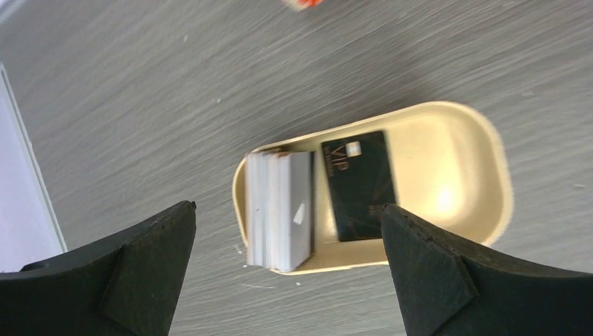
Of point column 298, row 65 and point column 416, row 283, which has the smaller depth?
It's point column 416, row 283.
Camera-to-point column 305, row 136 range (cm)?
That's 23.6 centimetres.
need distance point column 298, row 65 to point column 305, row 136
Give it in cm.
~7.4 centimetres
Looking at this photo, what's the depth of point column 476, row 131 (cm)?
Approximately 21.0 centimetres.
